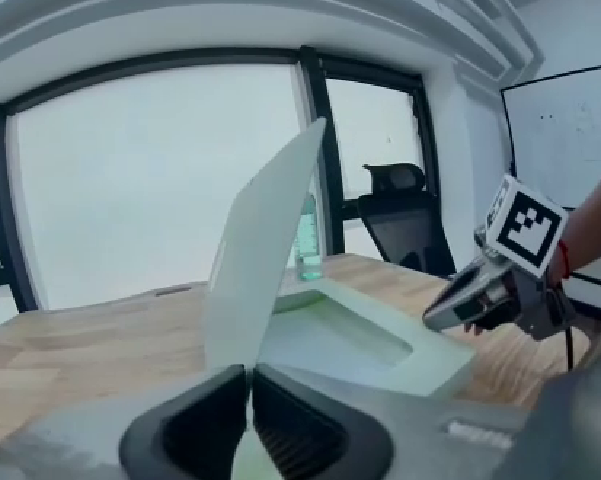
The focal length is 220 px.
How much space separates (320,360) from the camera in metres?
0.296

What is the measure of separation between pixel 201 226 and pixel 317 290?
72.8 centimetres

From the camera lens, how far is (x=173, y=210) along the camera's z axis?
87.0 cm

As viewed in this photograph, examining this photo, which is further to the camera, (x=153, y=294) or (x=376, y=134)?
(x=376, y=134)

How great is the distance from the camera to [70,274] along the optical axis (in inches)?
26.47

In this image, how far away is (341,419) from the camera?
0.056 m

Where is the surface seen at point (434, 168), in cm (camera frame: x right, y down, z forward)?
(92.8, -48.4, 144.0)

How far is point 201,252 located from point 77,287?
0.673m

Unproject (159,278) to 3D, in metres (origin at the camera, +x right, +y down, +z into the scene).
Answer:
(-0.655, 0.183, 0.874)

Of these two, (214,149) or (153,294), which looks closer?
(153,294)

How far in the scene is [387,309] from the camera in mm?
332

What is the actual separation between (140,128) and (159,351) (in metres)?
0.963

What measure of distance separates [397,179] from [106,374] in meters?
1.209

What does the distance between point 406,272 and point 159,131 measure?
1.106 metres

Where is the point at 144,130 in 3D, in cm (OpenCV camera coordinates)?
(-66.8, -51.9, 76.6)

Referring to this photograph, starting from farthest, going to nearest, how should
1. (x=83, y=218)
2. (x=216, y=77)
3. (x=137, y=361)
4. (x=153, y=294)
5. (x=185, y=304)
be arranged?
(x=216, y=77) > (x=83, y=218) > (x=153, y=294) > (x=185, y=304) > (x=137, y=361)

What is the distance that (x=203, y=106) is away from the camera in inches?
34.10

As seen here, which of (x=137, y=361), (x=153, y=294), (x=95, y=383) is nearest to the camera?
(x=95, y=383)

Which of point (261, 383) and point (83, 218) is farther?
point (83, 218)

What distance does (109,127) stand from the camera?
69.0 centimetres

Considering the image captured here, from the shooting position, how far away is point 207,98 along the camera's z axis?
0.869 meters

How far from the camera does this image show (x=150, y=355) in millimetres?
300

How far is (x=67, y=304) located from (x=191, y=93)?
4.065 feet
